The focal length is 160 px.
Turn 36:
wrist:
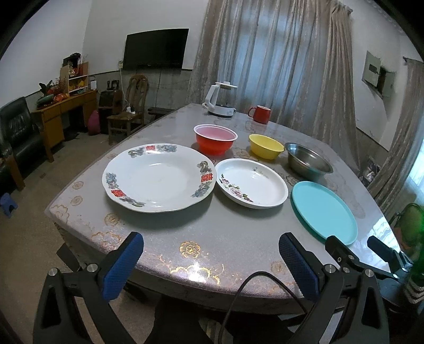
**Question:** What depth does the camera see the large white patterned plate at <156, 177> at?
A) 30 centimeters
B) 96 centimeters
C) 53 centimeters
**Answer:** A) 30 centimeters

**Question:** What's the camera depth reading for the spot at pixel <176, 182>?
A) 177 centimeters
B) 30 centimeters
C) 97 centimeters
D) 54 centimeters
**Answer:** B) 30 centimeters

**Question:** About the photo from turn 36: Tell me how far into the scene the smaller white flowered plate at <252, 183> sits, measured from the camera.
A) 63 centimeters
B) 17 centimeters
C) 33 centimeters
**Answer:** C) 33 centimeters

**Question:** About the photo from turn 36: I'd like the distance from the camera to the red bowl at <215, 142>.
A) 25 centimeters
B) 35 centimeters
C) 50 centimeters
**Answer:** B) 35 centimeters

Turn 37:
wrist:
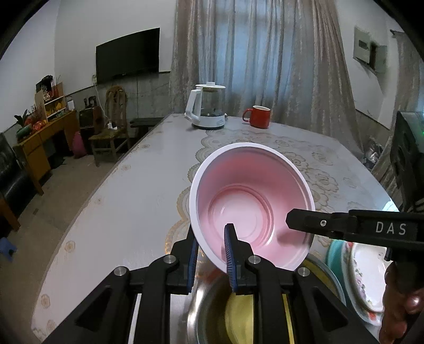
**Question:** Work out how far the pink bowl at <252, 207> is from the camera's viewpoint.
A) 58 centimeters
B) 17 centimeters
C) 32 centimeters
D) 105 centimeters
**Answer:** B) 17 centimeters

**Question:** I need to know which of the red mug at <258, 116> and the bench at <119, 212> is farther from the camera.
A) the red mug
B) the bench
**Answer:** A) the red mug

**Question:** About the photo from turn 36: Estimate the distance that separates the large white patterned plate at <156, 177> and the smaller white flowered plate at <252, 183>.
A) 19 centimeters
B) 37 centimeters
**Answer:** A) 19 centimeters

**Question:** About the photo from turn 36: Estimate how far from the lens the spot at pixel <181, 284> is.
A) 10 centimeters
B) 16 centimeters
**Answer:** B) 16 centimeters

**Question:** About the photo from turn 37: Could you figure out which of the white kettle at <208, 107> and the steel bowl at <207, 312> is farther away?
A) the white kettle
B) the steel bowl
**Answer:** A) the white kettle

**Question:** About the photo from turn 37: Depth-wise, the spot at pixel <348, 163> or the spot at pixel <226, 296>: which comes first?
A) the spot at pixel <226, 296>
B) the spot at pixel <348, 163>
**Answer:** A) the spot at pixel <226, 296>

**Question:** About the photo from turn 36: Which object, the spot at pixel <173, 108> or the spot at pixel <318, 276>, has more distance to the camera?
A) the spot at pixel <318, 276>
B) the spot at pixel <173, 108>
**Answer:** B) the spot at pixel <173, 108>

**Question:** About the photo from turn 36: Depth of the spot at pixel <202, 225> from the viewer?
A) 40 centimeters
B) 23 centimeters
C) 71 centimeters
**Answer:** B) 23 centimeters

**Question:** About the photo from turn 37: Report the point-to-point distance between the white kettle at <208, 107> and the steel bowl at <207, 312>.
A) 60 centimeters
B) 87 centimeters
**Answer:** A) 60 centimeters

